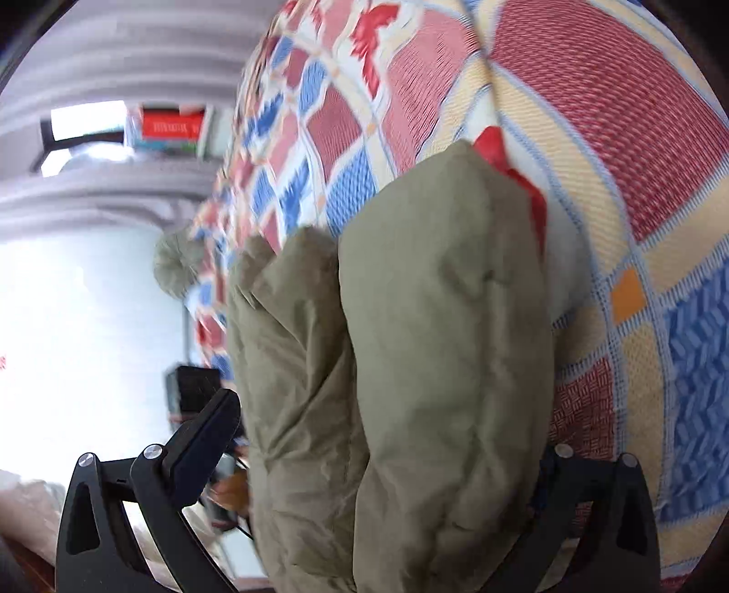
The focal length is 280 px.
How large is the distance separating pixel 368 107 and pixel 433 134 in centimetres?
14.6

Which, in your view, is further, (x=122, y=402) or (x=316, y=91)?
(x=122, y=402)

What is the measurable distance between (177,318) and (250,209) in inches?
35.14

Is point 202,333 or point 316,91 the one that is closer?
point 316,91

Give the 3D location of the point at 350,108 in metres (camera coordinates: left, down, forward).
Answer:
(0.008, -0.251, 0.280)

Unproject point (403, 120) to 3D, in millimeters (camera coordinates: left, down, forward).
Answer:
(-38, -156, 188)

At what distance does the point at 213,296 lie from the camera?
2.970 ft

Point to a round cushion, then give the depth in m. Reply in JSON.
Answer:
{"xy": [176, 264], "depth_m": 1.163}

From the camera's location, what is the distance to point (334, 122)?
0.311m

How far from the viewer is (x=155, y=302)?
1158 mm

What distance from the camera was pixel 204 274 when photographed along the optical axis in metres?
0.947

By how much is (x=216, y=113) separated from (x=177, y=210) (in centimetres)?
50.4

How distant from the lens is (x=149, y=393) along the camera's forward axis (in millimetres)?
1061

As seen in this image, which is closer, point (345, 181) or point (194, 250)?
point (345, 181)

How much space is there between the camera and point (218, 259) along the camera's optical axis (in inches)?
37.26

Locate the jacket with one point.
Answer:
(433, 342)

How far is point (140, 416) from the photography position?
3.309ft

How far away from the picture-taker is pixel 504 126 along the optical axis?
10.5cm

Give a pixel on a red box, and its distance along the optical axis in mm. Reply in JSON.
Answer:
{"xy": [171, 123], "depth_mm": 893}

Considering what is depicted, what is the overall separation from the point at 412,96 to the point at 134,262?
156.3cm
